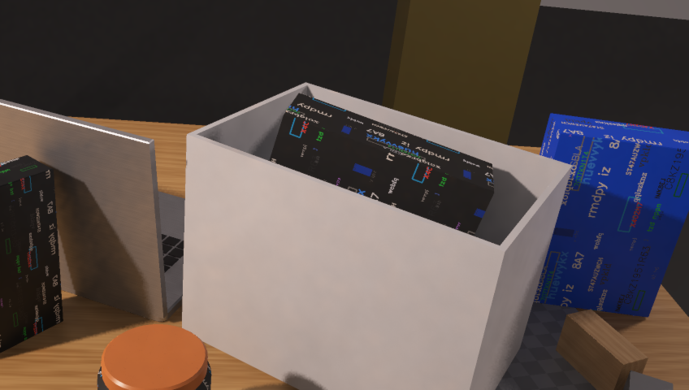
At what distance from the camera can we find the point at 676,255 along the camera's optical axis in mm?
2309

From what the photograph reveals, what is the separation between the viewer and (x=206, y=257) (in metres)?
0.72

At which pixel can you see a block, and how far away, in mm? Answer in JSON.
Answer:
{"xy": [599, 351], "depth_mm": 762}

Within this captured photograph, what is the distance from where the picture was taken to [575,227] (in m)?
0.85

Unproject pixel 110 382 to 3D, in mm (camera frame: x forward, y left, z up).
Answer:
(565, 176, -140)

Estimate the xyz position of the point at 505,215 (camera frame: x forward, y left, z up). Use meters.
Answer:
(0.763, -0.163, -0.021)

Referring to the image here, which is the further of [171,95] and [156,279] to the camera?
[171,95]

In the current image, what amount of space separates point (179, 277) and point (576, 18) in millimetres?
4767

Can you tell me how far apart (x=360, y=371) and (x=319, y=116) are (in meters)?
0.23

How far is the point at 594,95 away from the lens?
3.63 m

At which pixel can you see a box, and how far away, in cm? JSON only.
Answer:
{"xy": [614, 213], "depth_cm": 83.8}

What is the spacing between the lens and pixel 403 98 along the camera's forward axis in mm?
2252

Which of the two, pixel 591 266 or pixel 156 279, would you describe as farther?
pixel 591 266

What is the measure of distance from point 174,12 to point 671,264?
9.332 feet

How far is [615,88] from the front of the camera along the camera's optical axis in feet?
12.38

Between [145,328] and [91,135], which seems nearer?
[145,328]

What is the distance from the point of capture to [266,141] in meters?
0.79

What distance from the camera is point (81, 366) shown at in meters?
0.71

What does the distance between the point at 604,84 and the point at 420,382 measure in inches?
136.57
